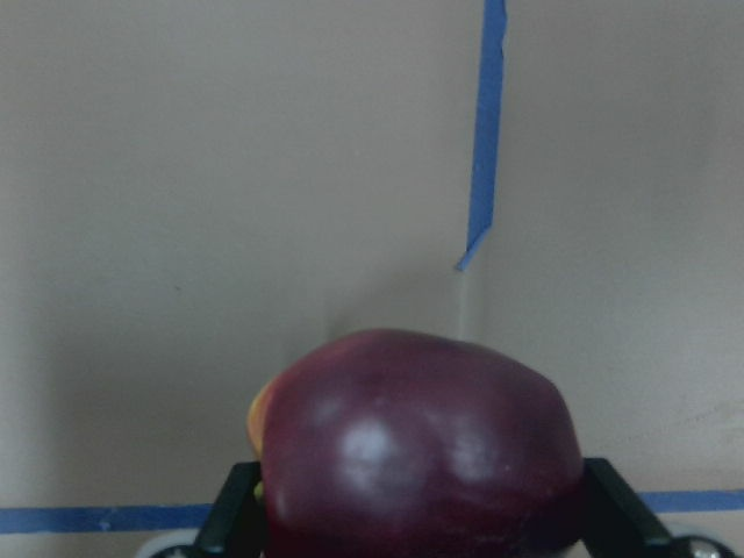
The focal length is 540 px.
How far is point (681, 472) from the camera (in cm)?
22.5
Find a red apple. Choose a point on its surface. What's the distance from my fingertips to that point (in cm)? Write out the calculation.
Where the fingertips would meet: pixel (416, 473), depth: about 16.0 cm
Red apple: pixel (407, 444), depth: about 12.9 cm
Forward = object depth - fingertip depth = 12.9 - 16.0 = -3.1 cm
Right of the fingertips: about -0.5 cm
Down from the fingertips: about -1.8 cm
Total distance = sqrt(forward^2 + right^2 + down^2) = sqrt((-3.1)^2 + (-0.5)^2 + (-1.8)^2) = 3.6 cm
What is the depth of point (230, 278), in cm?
19.1
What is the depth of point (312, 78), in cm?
18.7
